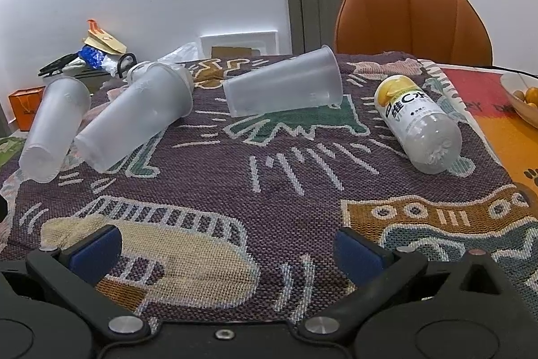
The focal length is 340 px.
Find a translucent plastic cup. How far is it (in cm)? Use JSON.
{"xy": [308, 80], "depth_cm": 41.9}
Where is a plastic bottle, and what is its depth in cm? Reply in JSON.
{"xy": [427, 134], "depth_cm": 27.8}
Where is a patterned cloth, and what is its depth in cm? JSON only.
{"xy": [228, 211], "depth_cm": 29.7}
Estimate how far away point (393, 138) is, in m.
0.359
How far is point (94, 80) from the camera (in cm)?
198.1
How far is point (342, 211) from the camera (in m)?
0.270
